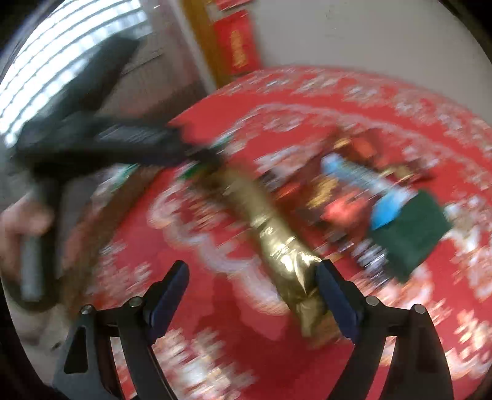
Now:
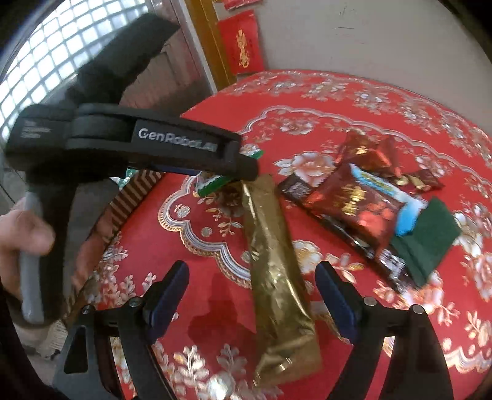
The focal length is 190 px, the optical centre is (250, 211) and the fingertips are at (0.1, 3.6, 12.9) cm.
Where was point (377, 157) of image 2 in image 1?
[357, 149]
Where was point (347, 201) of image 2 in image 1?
[316, 193]
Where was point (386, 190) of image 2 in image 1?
[364, 181]
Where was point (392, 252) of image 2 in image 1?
[369, 246]
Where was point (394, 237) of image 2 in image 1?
[370, 230]
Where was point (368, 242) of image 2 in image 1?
[340, 235]
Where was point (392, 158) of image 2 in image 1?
[377, 150]
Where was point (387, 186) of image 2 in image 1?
[367, 177]
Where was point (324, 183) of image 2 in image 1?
[296, 176]
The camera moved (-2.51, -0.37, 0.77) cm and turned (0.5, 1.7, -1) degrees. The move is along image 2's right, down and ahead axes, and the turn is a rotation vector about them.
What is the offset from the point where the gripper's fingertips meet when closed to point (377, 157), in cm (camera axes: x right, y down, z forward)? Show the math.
Match in image 1: (357, 149)
Lens distortion: too large to triangulate
Estimated depth: about 15.0 cm
Right of the camera: about 12.4 cm
Down from the camera: about -5.3 cm
From the fingertips = (right, down, depth) - fingertips = (12.4, -5.3, 15.0) - (0.1, 3.6, 12.9) = (12.3, -8.9, 2.1) cm
Between the fingers? no
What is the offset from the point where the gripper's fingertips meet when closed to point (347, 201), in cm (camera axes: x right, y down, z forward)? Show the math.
Match in image 1: (316, 193)
Lens distortion: too large to triangulate
Estimated depth: about 12.0 cm
Right of the camera: about 6.7 cm
Down from the camera: about -0.7 cm
From the fingertips = (right, down, depth) - fingertips = (6.7, -0.7, 12.0) - (0.1, 3.6, 12.9) = (6.6, -4.3, -0.9) cm
Between the fingers? no
